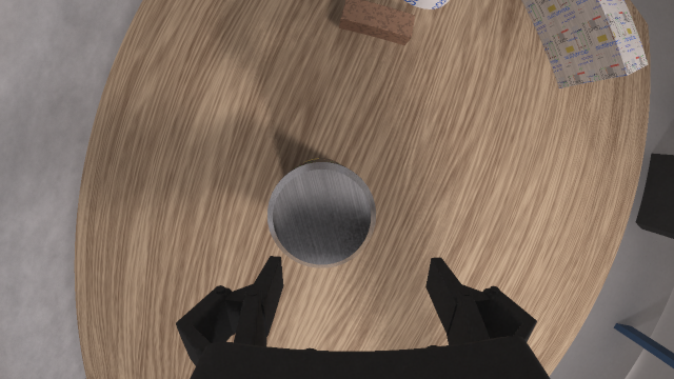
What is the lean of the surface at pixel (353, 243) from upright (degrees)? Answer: 89°
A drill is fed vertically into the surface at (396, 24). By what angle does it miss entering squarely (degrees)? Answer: 0°
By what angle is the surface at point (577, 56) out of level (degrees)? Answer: 90°
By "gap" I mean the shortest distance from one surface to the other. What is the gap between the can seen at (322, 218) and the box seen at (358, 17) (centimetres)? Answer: 14 cm
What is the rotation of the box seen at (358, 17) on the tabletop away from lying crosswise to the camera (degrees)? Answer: 13°
